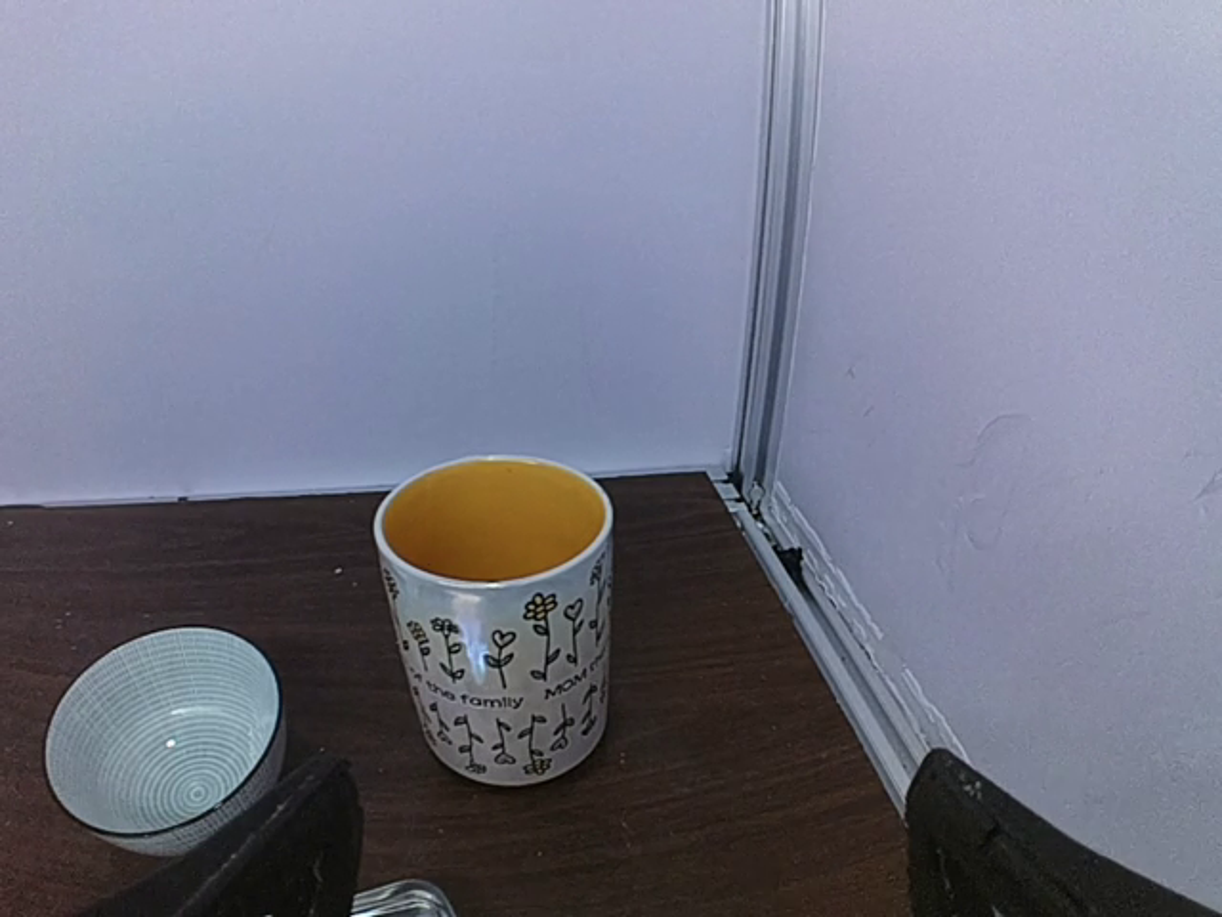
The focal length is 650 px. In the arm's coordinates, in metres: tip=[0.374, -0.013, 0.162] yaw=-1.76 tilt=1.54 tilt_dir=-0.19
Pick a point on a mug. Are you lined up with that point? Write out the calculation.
Mug: pixel (497, 614)
Going straight down, the gripper lands: below the image
Offset right in the image ≈ -0.042 m
Offset up in the image ≈ 0.100 m
Image right, in the arm's axes = (cos(yaw), sin(yaw)) = (cos(-1.76), sin(-1.76)) = (-0.188, -0.982)
Image up, in the arm's axes = (-sin(yaw), cos(yaw)) = (0.982, -0.188)
Move = offset right × image right + offset up × image up = -0.042 × (-0.188, -0.982) + 0.100 × (0.982, -0.188) = (0.106, 0.022) m
Target = tip + move = (0.374, -0.013) + (0.106, 0.022) = (0.480, 0.009) m
Distance to move = √(0.106² + 0.022²) = 0.108 m
Lined up (within 0.02 m)? 0.108 ≥ 0.02, so no
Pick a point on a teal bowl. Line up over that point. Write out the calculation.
Teal bowl: pixel (165, 736)
Going straight down, the gripper lands: below the image
Offset right in the image ≈ -0.209 m
Offset up in the image ≈ 0.087 m
Image right, in the arm's axes = (cos(yaw), sin(yaw)) = (cos(-1.76), sin(-1.76)) = (-0.188, -0.982)
Image up, in the arm's axes = (-sin(yaw), cos(yaw)) = (0.982, -0.188)
Move = offset right × image right + offset up × image up = -0.209 × (-0.188, -0.982) + 0.087 × (0.982, -0.188) = (0.125, 0.189) m
Target = tip + move = (0.374, -0.013) + (0.125, 0.189) = (0.499, 0.176) m
Distance to move = √(0.125² + 0.189²) = 0.227 m
Already lined up (within 0.02 m)? 0.227 ≥ 0.02, so no
